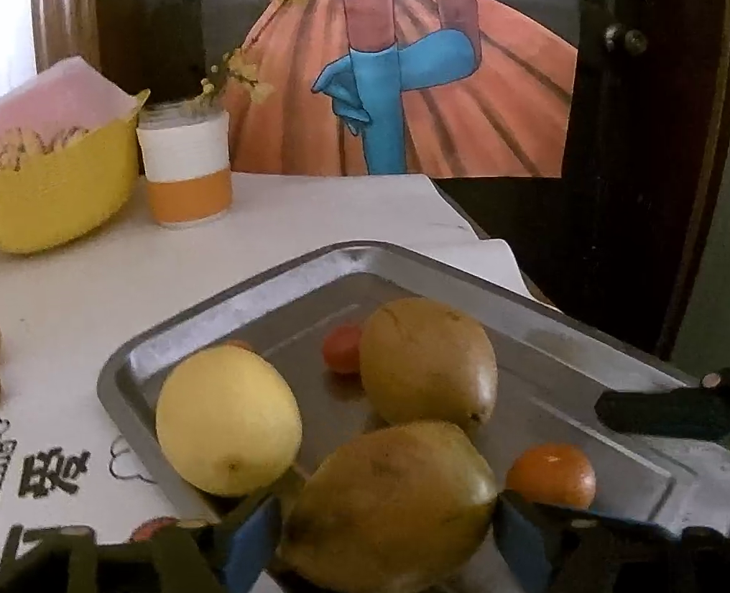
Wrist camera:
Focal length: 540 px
Query: Which one is farther, camera-wise: the spot at pixel (396, 44) or the spot at pixel (126, 129)? Reply in plain English.
Result: It's the spot at pixel (396, 44).
Query: What distance is the spot at pixel (42, 283) from the camera at? No need to be exact. Reply in plain English.
Result: 0.37 m or so.
Query: How far does the camera sit from the spot at pixel (193, 362)? No need to be exact. Reply in plain English.
Result: Close to 0.19 m.
Query: I'd like the distance from the camera to the spot at pixel (551, 177). No need to be exact. Reply in plain English.
Result: The spot at pixel (551, 177) sits about 0.90 m away.
Query: What's the camera's distance to the spot at pixel (230, 210)? No need to be exact. Reply in plain English.
Result: Its depth is about 0.48 m.
Query: What's the distance from my viewpoint to the spot at pixel (114, 385)? No need to be exact. Reply in plain English.
Result: Close to 0.24 m.
